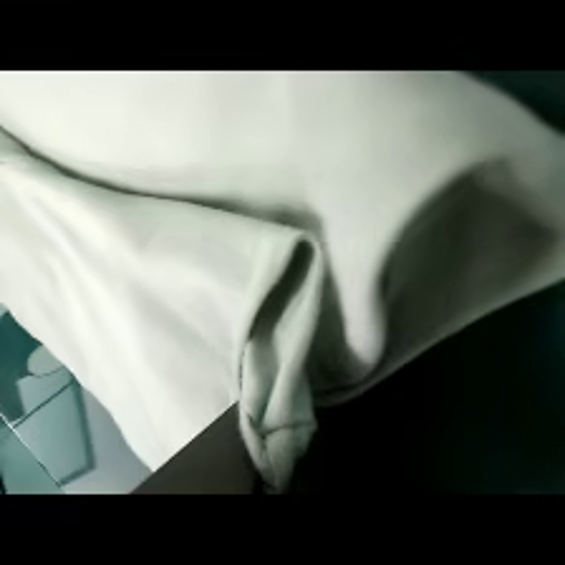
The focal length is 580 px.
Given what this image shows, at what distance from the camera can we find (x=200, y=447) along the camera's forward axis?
122mm

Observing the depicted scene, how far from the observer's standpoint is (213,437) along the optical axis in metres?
0.127

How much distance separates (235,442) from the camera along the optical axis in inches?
4.93
